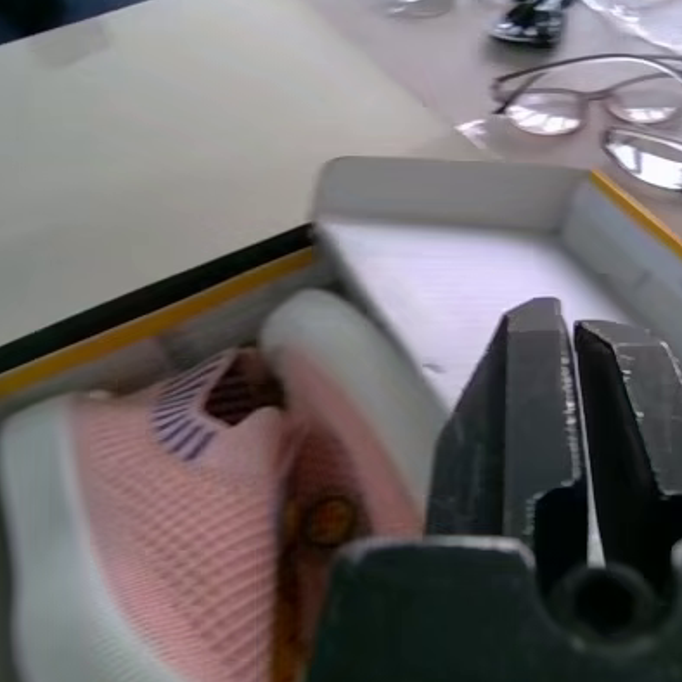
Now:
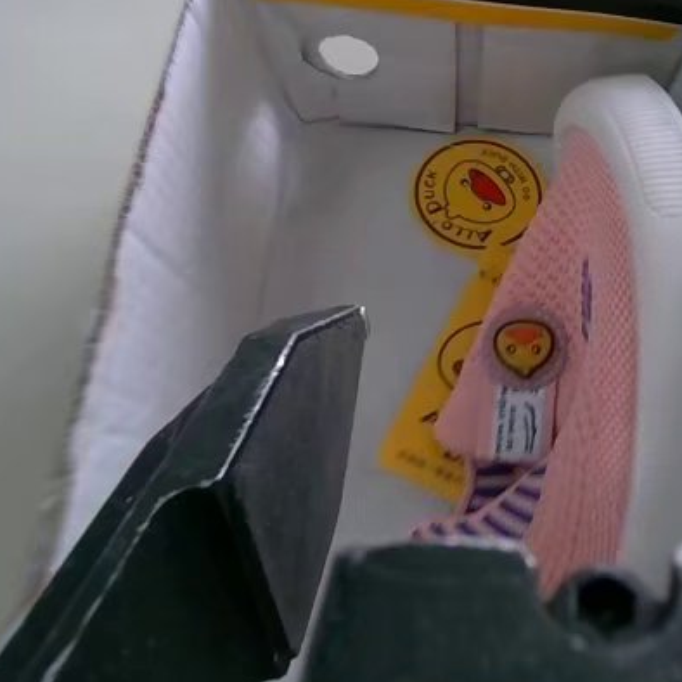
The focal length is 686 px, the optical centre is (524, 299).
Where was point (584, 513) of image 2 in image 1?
hidden
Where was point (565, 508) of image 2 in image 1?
hidden
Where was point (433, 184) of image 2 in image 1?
hidden
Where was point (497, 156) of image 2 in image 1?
hidden
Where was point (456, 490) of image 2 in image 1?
hidden
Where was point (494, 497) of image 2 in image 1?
hidden
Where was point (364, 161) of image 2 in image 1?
hidden
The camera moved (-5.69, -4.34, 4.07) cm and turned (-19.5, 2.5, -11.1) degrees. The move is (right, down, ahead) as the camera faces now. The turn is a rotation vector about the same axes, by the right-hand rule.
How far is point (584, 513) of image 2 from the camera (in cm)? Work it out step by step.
Same point in image 1: hidden, so can't triangulate
Depth by eye ≈ 14.9 cm
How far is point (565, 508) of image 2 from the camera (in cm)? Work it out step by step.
Same point in image 1: hidden, so can't triangulate
Depth by eye ≈ 15.2 cm
